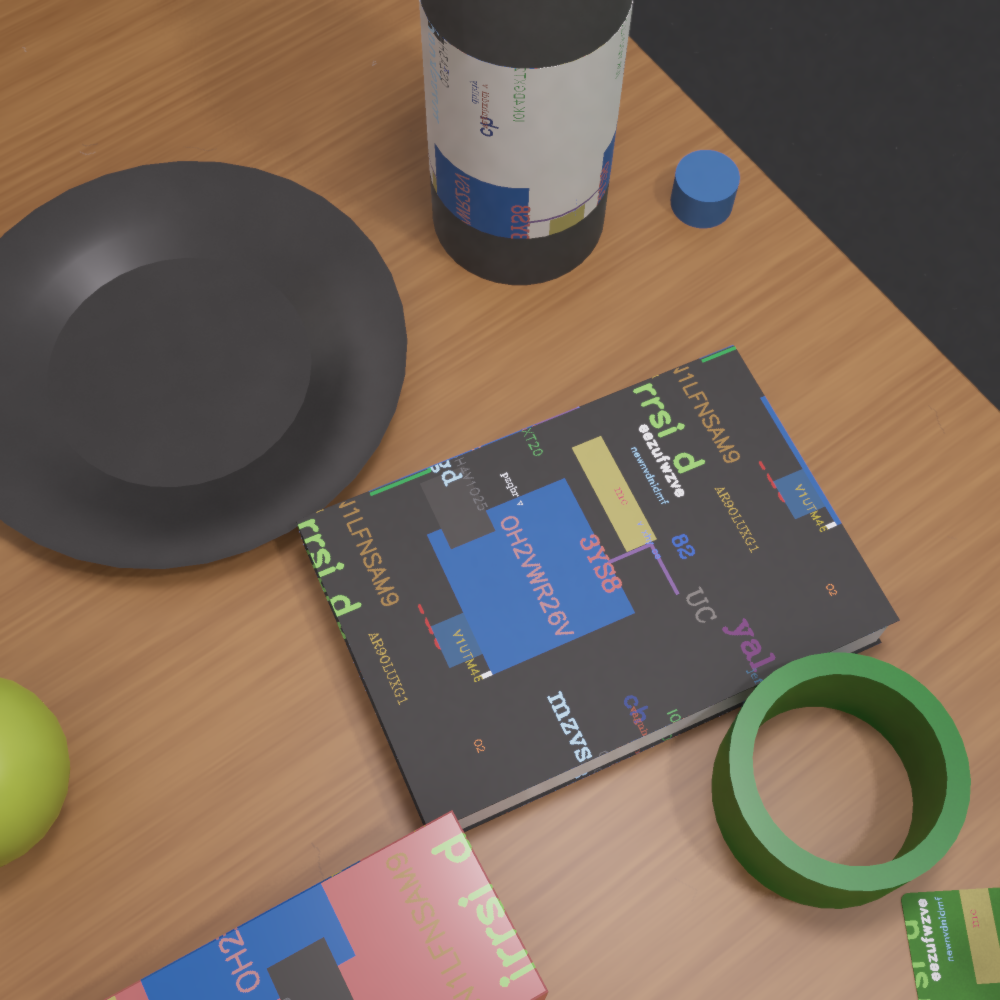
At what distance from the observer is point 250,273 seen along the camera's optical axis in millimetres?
684

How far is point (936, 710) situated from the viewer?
0.55 m

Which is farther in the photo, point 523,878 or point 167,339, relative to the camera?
point 167,339

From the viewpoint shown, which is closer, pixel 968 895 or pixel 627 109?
pixel 968 895

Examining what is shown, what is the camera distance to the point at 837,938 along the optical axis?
56.0 cm

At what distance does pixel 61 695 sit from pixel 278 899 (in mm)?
132

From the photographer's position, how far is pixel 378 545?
59.6cm

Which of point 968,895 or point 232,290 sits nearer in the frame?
point 968,895

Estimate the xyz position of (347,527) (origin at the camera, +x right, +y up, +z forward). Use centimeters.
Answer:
(-6.6, -1.2, 59.9)

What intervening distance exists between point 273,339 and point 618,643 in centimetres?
22.9

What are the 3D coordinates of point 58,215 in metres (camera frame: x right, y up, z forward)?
(-0.218, 0.140, 0.680)

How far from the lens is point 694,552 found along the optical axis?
1.954 feet

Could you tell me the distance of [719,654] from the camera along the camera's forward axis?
1.892 ft

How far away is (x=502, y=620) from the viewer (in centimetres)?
58.2

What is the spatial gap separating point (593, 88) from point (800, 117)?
4.579 ft

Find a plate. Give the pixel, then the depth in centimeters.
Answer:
[188, 363], 66.3 centimeters

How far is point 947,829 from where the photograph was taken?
53.0 centimetres

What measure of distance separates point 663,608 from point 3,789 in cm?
27.2
